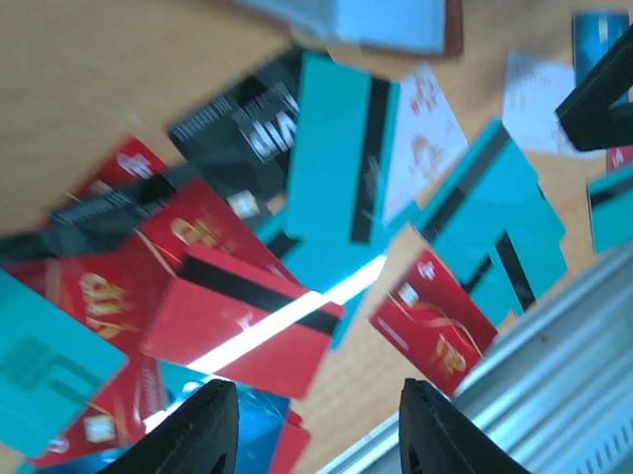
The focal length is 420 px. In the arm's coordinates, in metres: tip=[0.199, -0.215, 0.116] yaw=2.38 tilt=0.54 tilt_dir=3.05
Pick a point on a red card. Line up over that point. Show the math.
Red card: pixel (427, 316)
Where the gripper would land: (220, 301)
Error right in the image ≈ 0.120 m
Error up in the image ≈ -0.021 m
Image right, in the arm's axes = (cos(yaw), sin(yaw)) = (cos(2.38), sin(2.38)) = (-0.724, 0.690)
Image up, in the arm's axes = (-sin(yaw), cos(yaw)) = (-0.690, -0.724)
Move = error right × image right + error up × image up = 0.120 × (-0.724, 0.690) + (-0.021) × (-0.690, -0.724) = (-0.072, 0.098) m
New position = tip + move = (0.199, -0.215) + (-0.072, 0.098) = (0.127, -0.117) m
Distance to move = √((-0.072)² + 0.098²) = 0.122 m
Lined up to begin with (within 0.02 m)? 0.122 ≥ 0.02, so no
